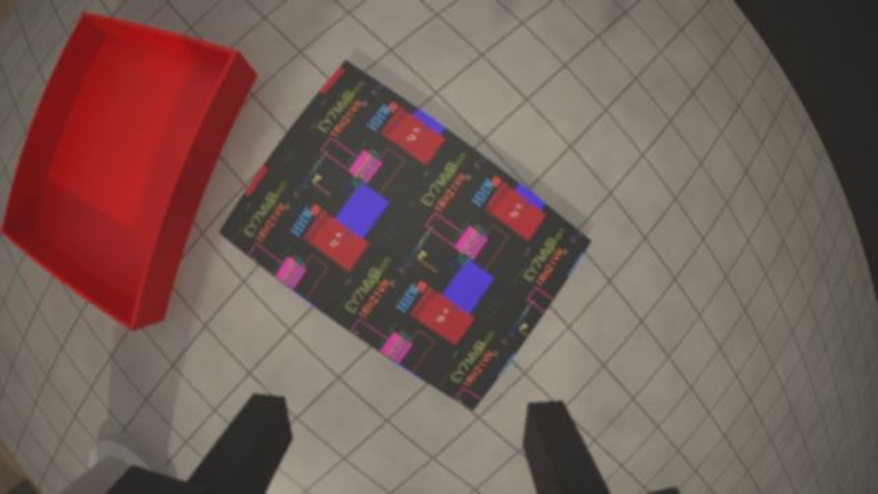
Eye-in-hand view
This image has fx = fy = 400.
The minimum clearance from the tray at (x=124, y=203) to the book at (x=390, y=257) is 3 centimeters.
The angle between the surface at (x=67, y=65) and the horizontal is 89°.
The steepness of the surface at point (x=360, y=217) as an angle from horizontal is 0°.
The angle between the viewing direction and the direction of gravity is 6°.
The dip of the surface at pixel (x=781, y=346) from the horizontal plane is 0°.
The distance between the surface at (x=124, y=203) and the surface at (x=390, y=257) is 21 centimeters.
